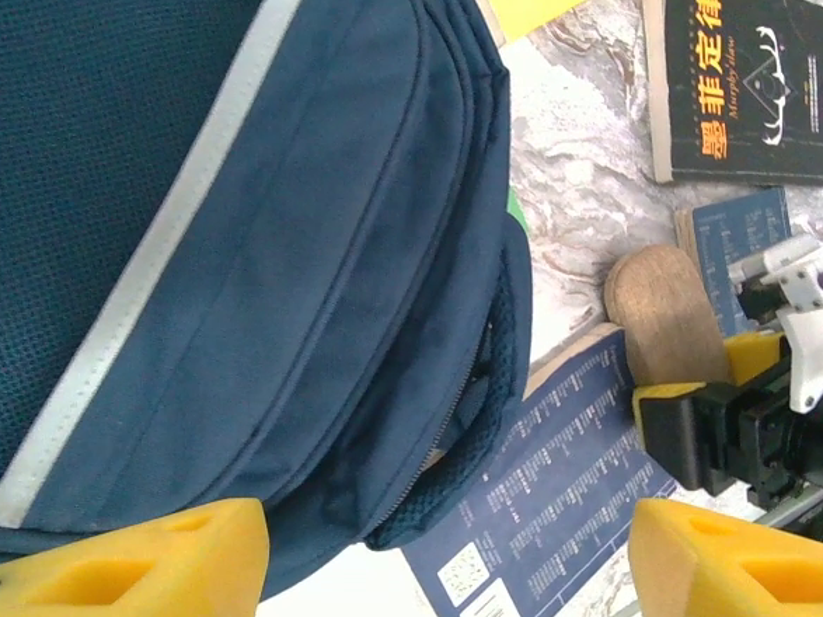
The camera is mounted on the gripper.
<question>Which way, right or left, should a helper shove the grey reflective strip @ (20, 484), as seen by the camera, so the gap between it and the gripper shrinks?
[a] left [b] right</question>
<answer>[b] right</answer>
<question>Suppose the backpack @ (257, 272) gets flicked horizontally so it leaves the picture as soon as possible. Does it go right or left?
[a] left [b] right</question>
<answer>[a] left</answer>
